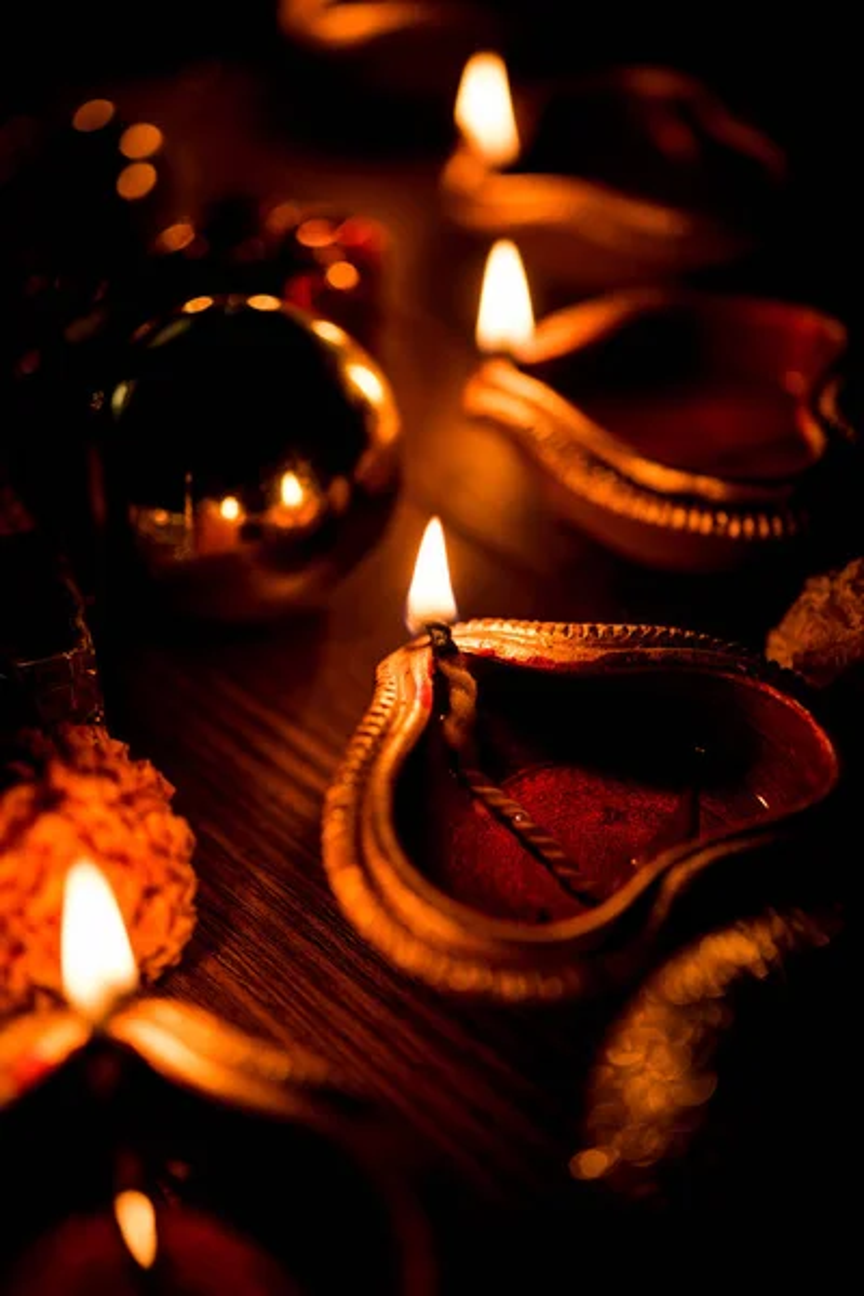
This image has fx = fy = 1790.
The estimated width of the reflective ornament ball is 2 inches.
